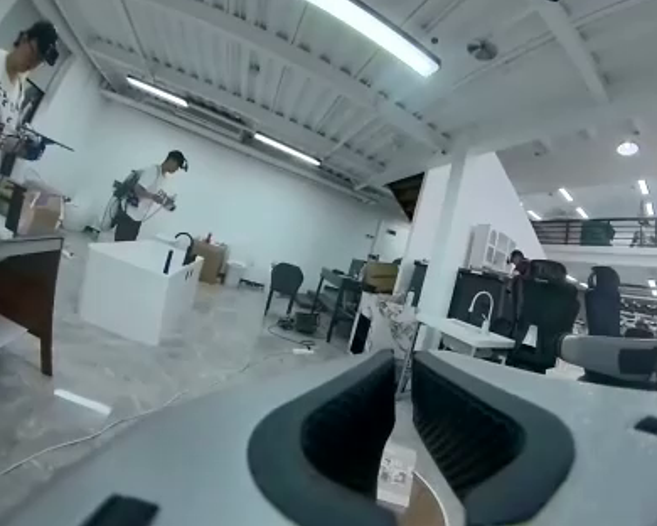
(1) how far away is pixel (400, 329) from the camera in this shot
Solution: Close to 237 centimetres.
(2) Which is the more faraway one, pixel (184, 305) or pixel (496, 177)?
Solution: Pixel (496, 177) is more distant.
(3) How much distance separates the camera from pixel (450, 282)?
Solution: That's 234 centimetres.
(4) how far apart pixel (400, 329) and pixel (479, 88)
Solution: 241 centimetres
(5) From pixel (184, 305), how far is pixel (272, 125)?
Solution: Around 272 centimetres, point to point.
(6) Is pixel (479, 88) nearer the camera than pixel (272, 125) is?
Solution: Yes.
(7) What depth does the camera see pixel (496, 169) at?
Solution: Pixel (496, 169) sits about 348 centimetres away.
